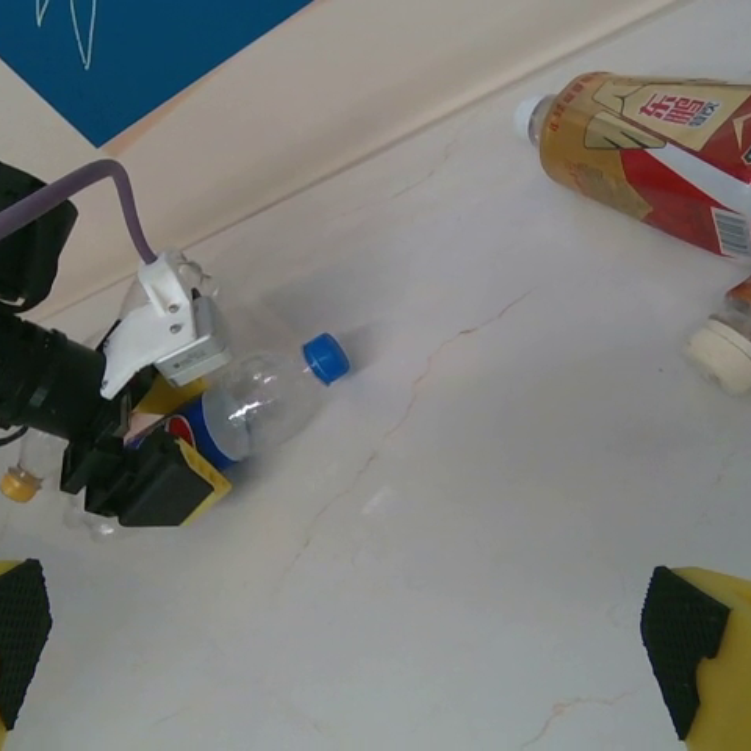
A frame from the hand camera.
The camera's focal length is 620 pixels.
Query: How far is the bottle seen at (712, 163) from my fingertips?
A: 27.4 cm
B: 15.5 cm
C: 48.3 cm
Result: A
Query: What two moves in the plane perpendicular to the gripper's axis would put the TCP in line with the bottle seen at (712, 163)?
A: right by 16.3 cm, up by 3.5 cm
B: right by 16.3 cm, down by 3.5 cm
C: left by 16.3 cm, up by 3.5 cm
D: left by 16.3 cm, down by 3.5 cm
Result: A
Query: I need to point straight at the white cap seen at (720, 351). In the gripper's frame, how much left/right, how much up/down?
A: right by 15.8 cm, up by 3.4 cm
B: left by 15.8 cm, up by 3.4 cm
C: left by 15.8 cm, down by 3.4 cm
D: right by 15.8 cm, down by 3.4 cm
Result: D
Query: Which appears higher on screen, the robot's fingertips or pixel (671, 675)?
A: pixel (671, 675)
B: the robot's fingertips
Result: B
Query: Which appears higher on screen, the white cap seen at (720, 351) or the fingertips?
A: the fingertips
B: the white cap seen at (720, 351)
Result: B
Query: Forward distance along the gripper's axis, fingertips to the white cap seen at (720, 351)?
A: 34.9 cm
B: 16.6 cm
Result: B
